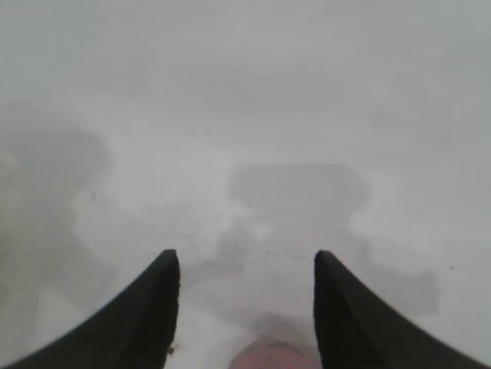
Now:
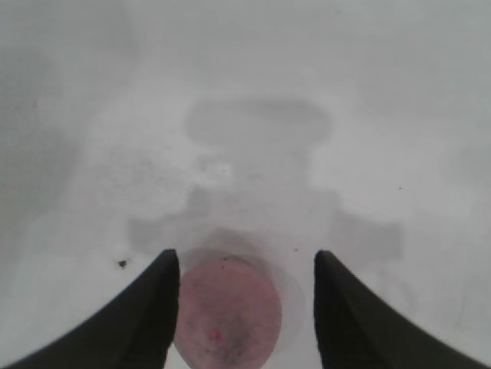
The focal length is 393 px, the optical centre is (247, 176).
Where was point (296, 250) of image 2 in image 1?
hidden
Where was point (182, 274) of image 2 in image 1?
[228, 363]
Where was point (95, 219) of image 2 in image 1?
hidden
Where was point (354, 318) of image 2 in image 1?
on the gripper
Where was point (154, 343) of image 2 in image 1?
on the gripper
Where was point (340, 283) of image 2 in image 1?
on the gripper
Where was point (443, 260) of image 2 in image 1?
out of view
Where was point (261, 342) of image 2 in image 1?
out of view
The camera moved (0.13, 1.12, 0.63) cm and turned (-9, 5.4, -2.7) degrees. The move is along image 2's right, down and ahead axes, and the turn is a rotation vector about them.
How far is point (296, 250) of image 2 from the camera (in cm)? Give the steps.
Match in image 1: hidden, so can't triangulate
Depth: about 22.3 cm
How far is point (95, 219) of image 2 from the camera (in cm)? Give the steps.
Match in image 1: hidden, so can't triangulate
Depth: about 22.6 cm
